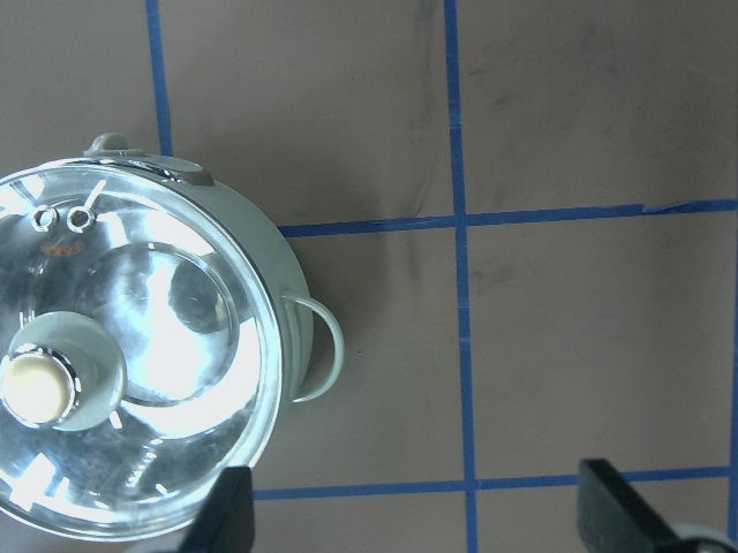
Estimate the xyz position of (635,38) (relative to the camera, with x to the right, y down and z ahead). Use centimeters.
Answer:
(20.9, -18.9, 42.7)

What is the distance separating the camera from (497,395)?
0.471m

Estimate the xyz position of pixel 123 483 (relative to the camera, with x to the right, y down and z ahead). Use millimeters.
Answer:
(-175, 146, 368)

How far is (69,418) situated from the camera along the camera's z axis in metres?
0.284

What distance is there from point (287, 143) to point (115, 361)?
22.7cm

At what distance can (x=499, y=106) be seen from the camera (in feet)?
1.433

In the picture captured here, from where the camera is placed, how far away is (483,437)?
0.477m

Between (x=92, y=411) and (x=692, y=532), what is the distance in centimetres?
50.9

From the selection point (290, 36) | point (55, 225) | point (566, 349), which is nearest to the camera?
point (55, 225)

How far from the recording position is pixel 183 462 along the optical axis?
1.210ft

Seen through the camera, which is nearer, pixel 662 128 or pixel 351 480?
pixel 662 128

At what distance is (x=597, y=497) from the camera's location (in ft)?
0.413

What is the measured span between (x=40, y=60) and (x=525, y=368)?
0.485 metres

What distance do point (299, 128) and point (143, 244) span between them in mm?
158

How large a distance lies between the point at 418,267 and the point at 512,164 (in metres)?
0.117

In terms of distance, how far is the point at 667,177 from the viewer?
44.2 cm

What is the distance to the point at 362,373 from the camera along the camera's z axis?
0.471m

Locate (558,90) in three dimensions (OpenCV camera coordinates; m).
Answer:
(0.149, -0.149, 0.434)

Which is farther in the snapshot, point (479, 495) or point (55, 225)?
point (479, 495)

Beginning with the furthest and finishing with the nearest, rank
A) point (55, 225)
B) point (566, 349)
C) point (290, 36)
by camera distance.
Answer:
point (566, 349) → point (290, 36) → point (55, 225)

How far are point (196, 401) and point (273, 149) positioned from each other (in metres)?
0.210

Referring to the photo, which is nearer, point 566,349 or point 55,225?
point 55,225

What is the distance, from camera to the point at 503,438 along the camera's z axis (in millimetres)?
476
